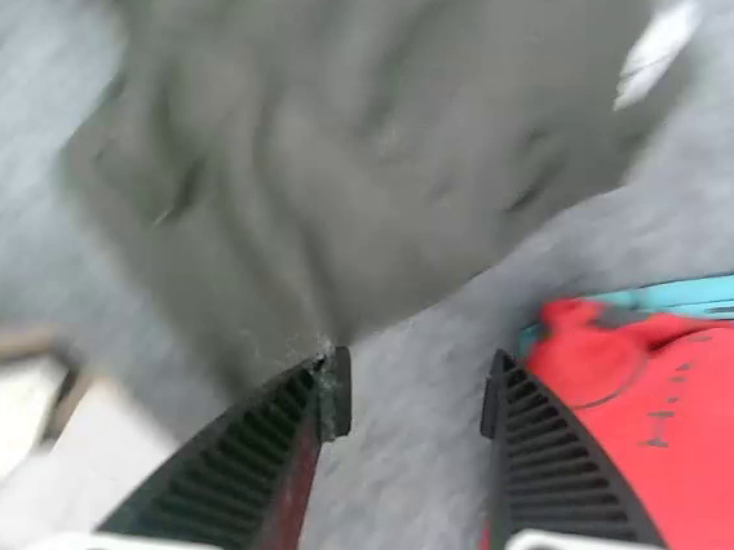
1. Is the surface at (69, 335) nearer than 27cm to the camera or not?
Yep
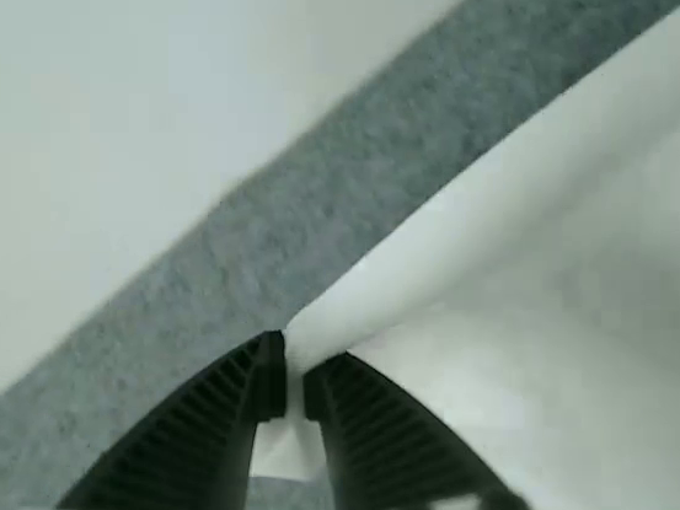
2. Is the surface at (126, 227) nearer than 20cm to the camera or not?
Nope
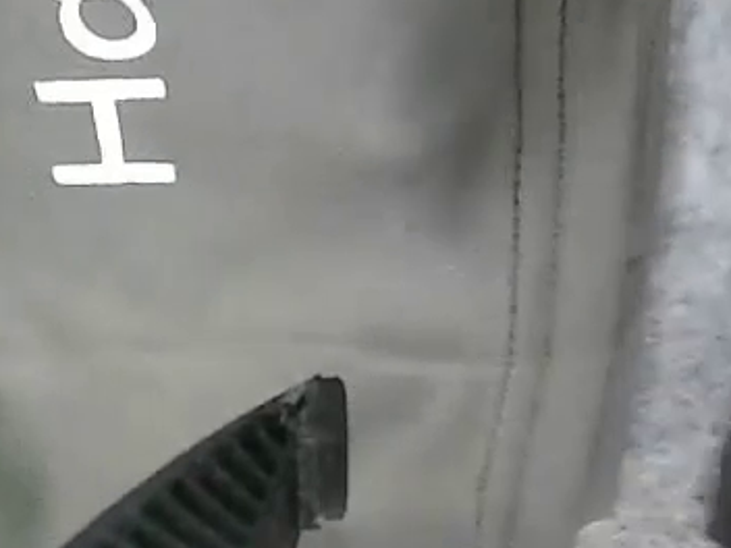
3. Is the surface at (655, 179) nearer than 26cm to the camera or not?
Yep
